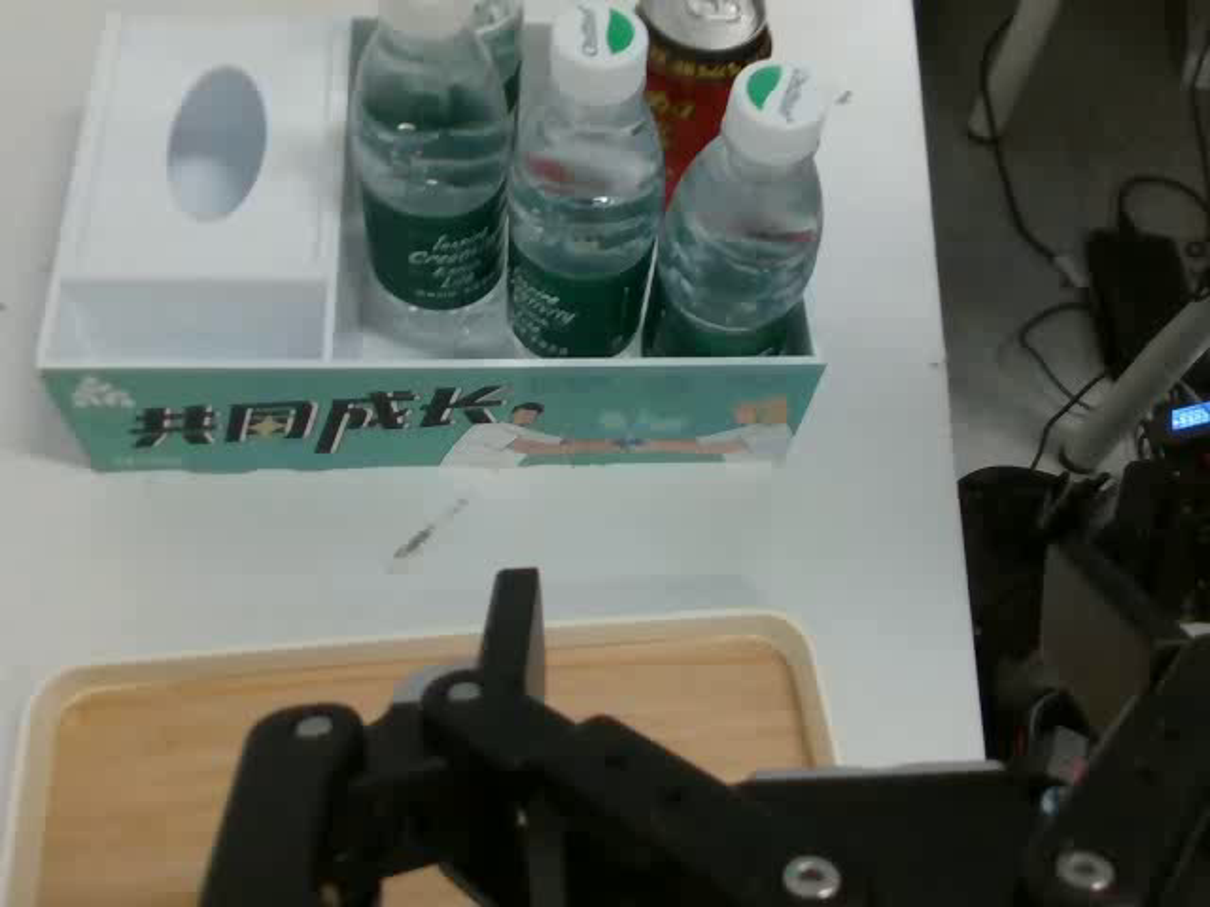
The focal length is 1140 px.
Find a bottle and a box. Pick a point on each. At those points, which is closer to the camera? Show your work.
Bottle: pixel (587, 188), depth ≈ 40.6 cm
Box: pixel (208, 348), depth ≈ 46.0 cm
Compare the depths: 40.6 < 46.0
Answer: bottle
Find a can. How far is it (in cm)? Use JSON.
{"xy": [704, 38], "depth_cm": 48.4}
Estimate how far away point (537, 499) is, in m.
0.499
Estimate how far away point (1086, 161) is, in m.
1.566
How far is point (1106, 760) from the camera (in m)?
0.110
